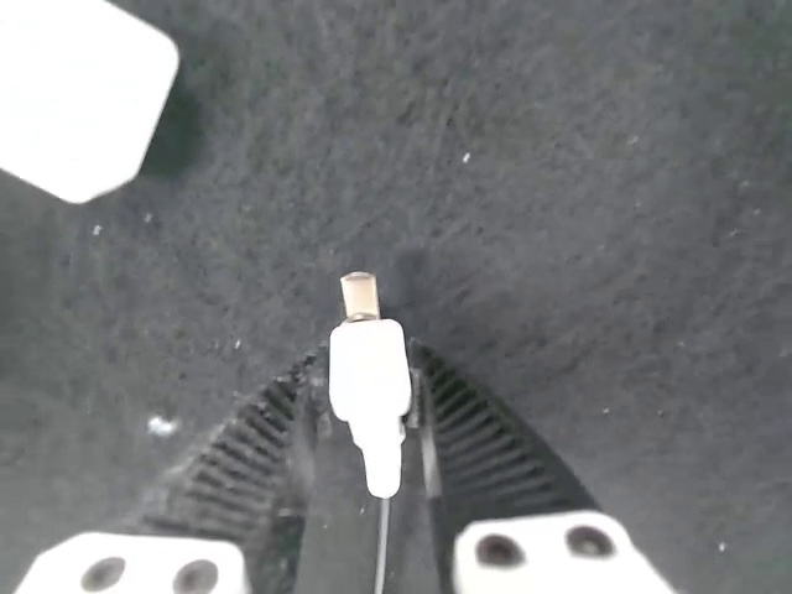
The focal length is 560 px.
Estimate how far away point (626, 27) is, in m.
0.102
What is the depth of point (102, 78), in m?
0.088
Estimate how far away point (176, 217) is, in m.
0.116
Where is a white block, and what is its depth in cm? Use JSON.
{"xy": [74, 98], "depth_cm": 8.8}
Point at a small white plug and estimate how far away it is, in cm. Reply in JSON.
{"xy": [366, 376], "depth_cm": 10.9}
